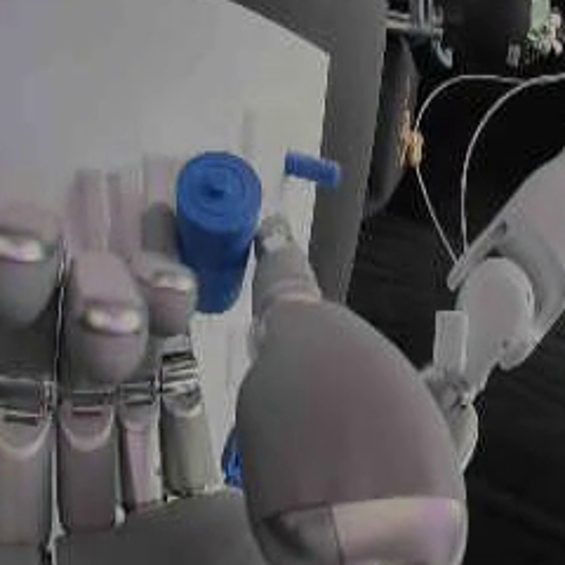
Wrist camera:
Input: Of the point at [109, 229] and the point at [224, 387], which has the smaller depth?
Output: the point at [109, 229]
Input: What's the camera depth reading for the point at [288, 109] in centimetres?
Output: 24.2 centimetres
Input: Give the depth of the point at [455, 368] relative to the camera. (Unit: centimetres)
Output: 27.7 centimetres
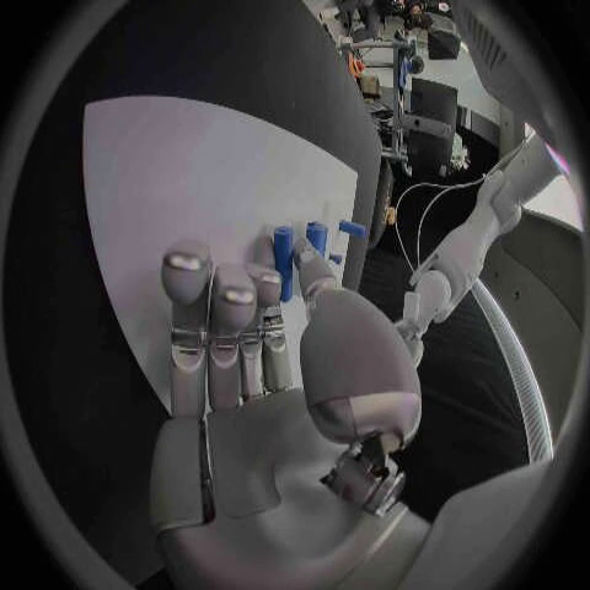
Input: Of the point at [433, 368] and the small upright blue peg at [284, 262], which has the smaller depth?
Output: the small upright blue peg at [284, 262]
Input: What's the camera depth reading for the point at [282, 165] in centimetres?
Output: 12.9 centimetres
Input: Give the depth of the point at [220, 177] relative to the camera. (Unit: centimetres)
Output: 8.9 centimetres
